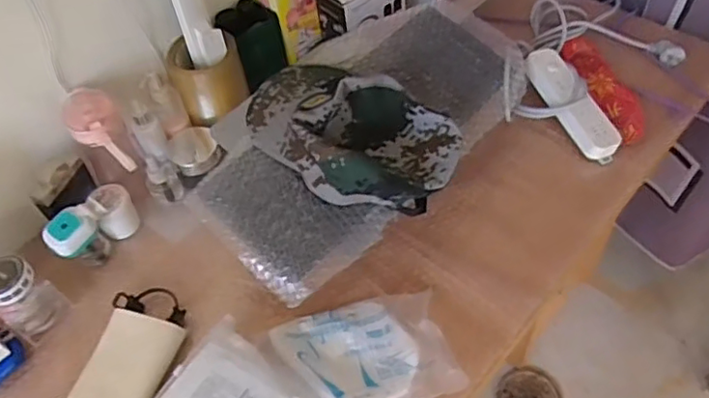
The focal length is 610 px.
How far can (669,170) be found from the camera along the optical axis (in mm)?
1316

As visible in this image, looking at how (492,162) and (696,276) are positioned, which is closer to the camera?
(492,162)

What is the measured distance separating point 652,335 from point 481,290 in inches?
36.87

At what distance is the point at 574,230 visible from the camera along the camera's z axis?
32.25 inches

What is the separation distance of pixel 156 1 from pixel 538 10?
0.621 metres

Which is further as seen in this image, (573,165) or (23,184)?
(573,165)

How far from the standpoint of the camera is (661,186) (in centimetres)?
136.1

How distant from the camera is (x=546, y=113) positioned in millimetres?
909

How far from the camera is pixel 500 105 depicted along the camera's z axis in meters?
0.851

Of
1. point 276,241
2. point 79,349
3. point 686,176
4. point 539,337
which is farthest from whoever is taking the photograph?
point 539,337

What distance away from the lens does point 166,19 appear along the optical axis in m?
0.874

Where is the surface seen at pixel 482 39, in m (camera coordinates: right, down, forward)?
(0.189, -0.236, 0.895)

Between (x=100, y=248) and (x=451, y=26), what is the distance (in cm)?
58.8

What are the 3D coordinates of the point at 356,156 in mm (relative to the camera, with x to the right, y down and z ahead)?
(3, -49, 692)

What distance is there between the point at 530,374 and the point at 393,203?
2.980ft

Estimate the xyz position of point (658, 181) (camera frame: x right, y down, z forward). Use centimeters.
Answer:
(67.7, -4.0, 135.3)

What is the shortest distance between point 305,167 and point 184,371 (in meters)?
0.272

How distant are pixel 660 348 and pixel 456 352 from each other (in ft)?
3.257

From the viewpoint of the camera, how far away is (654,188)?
1.378 meters

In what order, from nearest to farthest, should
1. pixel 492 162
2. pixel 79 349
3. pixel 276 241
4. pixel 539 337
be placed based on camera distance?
pixel 276 241
pixel 79 349
pixel 492 162
pixel 539 337

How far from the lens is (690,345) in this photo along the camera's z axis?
1493mm

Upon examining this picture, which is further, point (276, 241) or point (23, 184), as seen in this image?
point (23, 184)

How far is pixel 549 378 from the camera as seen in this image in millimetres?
1447
